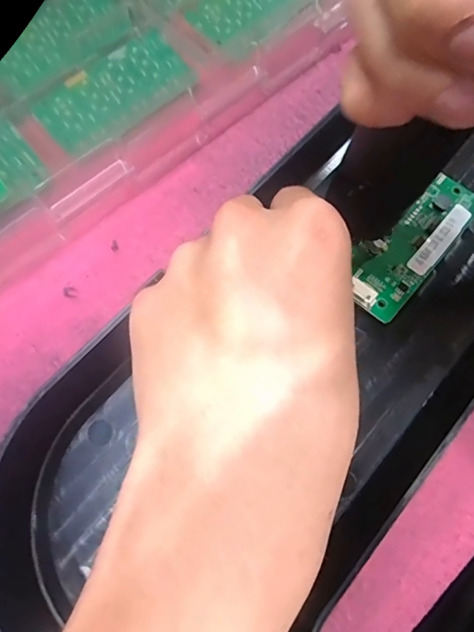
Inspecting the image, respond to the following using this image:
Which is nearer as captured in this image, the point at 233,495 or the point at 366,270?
the point at 233,495

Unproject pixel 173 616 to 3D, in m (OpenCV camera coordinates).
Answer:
(-0.015, 0.070, 0.105)

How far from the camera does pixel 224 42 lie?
11.51 inches

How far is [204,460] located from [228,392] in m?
0.018

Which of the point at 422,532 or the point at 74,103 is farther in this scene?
the point at 74,103

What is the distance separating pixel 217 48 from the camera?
29.0 centimetres

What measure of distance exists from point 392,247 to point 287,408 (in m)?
0.153

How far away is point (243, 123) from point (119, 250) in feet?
0.367

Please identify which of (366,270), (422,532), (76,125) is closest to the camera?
(422,532)

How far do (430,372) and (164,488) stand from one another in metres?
0.158

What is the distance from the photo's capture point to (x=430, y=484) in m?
0.208

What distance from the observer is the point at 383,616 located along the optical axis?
19.0 cm

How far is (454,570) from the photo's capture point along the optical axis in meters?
0.195

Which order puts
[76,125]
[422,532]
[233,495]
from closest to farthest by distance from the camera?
[233,495] → [422,532] → [76,125]

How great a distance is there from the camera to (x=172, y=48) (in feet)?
0.926

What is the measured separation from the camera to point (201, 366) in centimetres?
12.0

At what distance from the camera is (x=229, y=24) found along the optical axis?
0.296m

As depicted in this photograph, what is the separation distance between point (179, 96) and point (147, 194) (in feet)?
0.231

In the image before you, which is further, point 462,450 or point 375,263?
point 375,263

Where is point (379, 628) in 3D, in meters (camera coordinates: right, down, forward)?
(0.059, 0.130, 0.189)

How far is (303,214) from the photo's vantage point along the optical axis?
0.432 feet

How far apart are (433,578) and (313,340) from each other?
0.144 m

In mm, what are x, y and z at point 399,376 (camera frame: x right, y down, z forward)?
(80, 30, 222)
